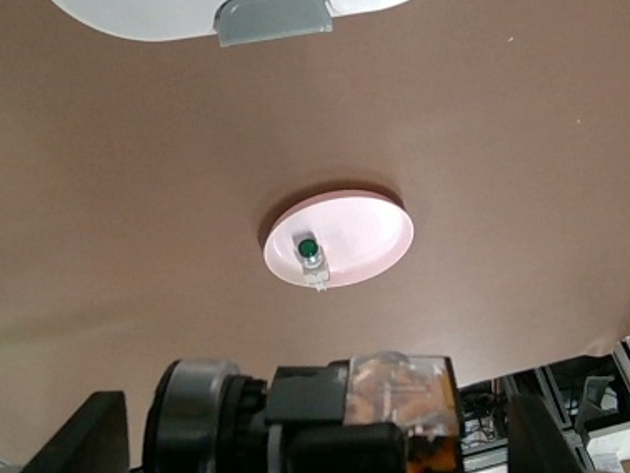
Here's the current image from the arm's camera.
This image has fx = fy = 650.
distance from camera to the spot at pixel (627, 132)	0.73 metres
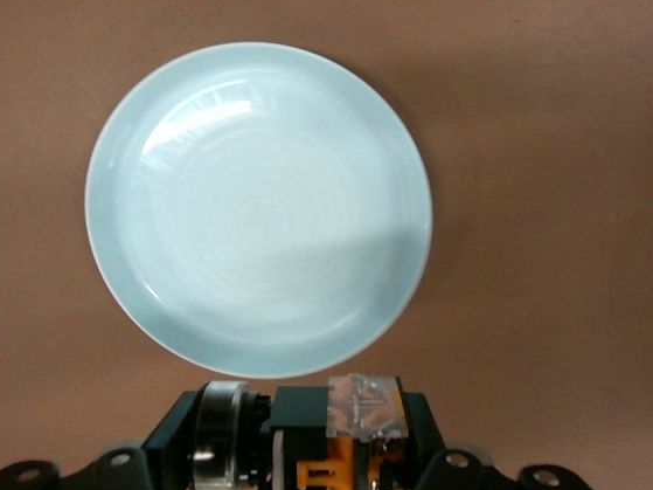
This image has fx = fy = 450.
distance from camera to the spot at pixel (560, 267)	0.27 metres
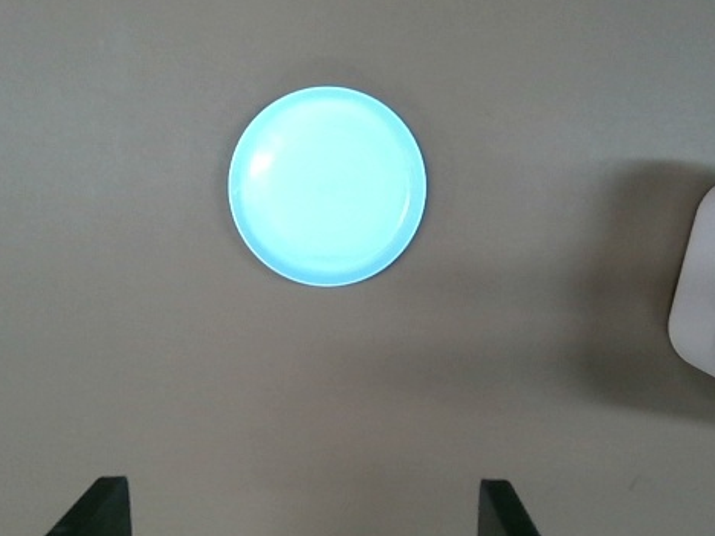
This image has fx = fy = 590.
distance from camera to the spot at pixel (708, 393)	0.63 metres
